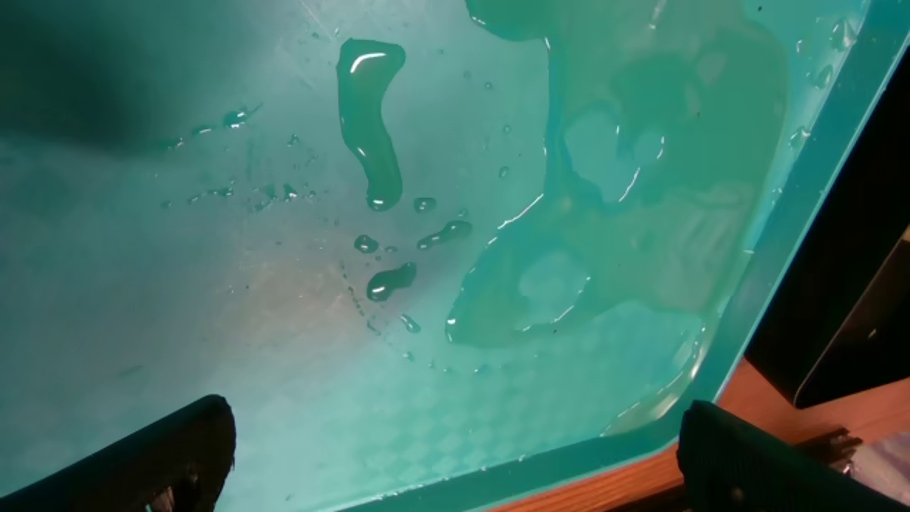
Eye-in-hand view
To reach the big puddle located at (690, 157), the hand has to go right.
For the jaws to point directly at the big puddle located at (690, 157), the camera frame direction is up.
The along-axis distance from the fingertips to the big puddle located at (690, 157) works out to 134mm.
